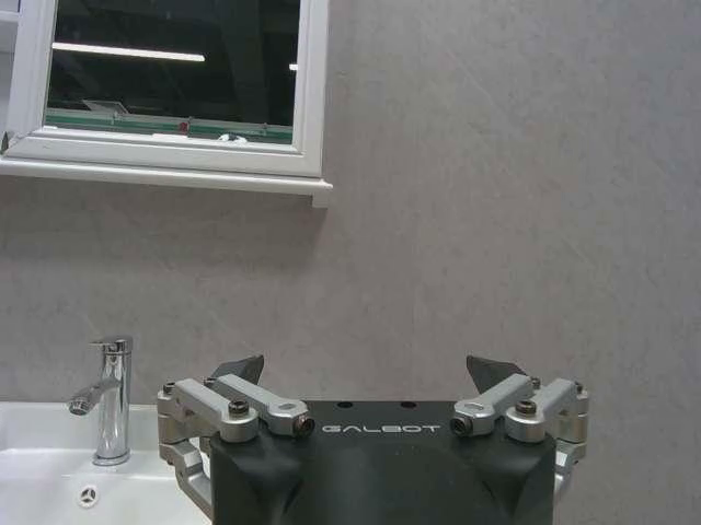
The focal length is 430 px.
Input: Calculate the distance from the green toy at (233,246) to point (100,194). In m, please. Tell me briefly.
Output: I can't see the green toy here.
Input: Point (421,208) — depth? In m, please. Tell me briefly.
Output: I'd say 0.774 m.
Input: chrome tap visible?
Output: yes
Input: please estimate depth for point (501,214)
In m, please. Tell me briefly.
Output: Close to 0.783 m.
